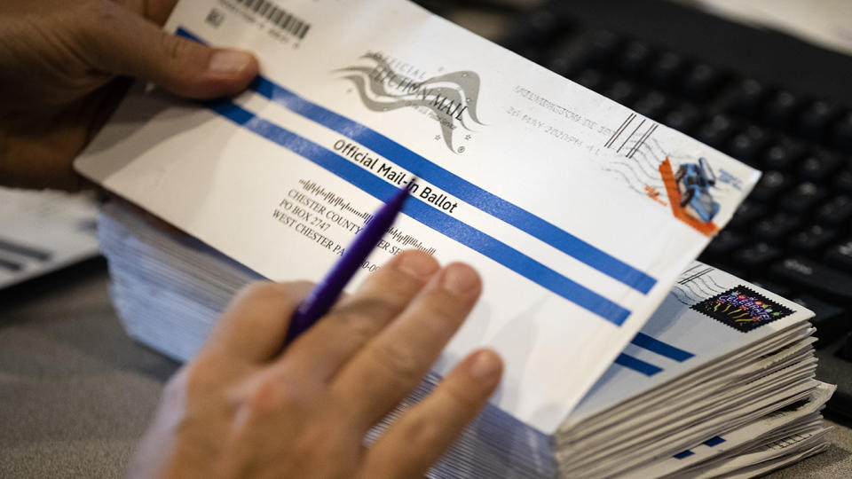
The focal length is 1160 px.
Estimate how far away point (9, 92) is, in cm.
60.0
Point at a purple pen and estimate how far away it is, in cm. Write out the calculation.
Pixel: (345, 267)
Endpoints: (285, 343), (413, 180)
Size in the image = sqrt((413 - 285)^2 + (343 - 180)^2) = 207 px
Physical size ≈ 7.5 cm
Distance from the camera = focal length * physical size / size in the image = 1160 * 7.5 / 207 = 42.0 cm
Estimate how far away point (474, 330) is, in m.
0.450
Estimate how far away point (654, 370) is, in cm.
44.1
